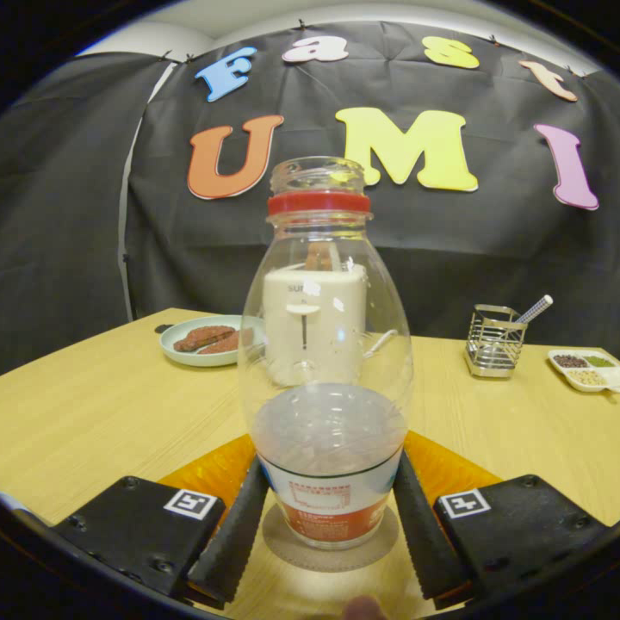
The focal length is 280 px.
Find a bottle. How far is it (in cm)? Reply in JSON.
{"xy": [326, 351], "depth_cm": 8.5}
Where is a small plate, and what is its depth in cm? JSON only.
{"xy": [177, 332], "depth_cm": 47.7}
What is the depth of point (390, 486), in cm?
10.7
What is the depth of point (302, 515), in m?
0.10
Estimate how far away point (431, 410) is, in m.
0.27
